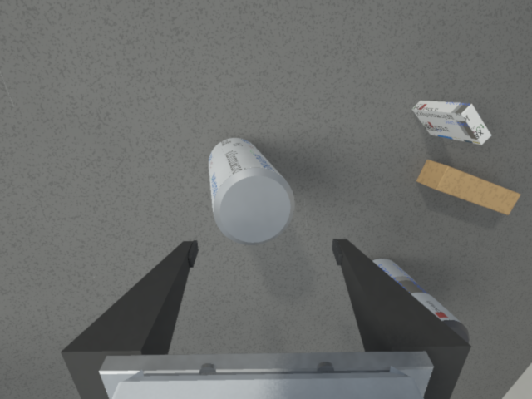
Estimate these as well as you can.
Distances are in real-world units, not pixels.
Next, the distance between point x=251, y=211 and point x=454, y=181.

about 25.7 cm

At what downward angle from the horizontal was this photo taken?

about 68 degrees

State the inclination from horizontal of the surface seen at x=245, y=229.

about 0 degrees

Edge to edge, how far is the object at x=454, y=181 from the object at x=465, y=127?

about 2.8 cm

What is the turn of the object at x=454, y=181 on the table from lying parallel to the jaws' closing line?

about 21 degrees

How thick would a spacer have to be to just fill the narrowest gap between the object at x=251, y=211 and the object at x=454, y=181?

about 18.9 cm

